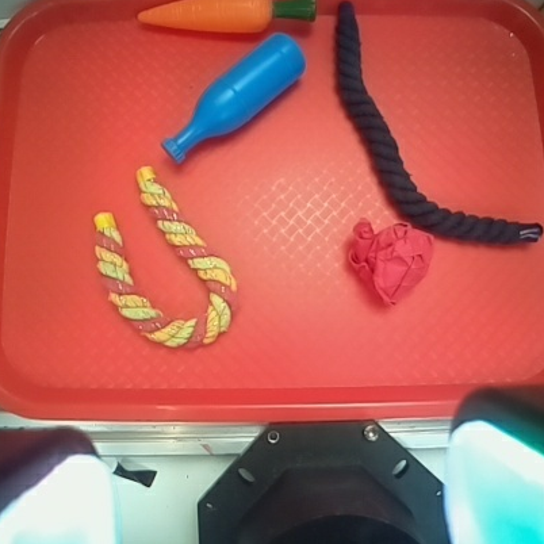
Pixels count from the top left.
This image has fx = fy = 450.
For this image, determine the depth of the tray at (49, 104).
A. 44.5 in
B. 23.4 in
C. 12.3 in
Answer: C.
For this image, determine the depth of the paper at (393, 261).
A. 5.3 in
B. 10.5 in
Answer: B.
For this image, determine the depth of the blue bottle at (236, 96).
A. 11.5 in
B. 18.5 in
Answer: A.
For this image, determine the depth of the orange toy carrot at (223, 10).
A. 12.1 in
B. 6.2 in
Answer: A.
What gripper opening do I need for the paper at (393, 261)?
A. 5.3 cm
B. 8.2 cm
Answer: A.
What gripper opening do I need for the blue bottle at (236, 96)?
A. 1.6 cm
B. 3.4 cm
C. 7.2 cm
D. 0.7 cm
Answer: B.
